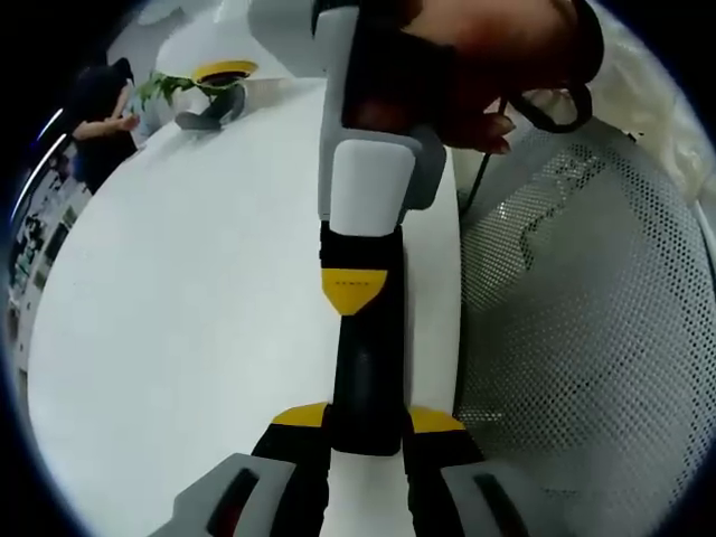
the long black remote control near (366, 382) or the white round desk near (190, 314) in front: the long black remote control
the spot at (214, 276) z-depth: 17 cm
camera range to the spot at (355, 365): 13 cm
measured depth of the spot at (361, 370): 12 cm
